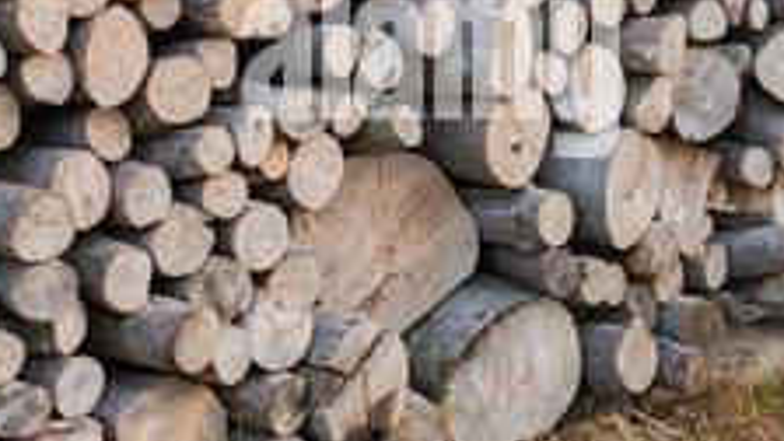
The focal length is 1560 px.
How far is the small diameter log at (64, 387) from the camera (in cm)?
309.0
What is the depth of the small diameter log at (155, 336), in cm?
316.8
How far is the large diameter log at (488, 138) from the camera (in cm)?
373.4
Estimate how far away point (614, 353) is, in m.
4.03
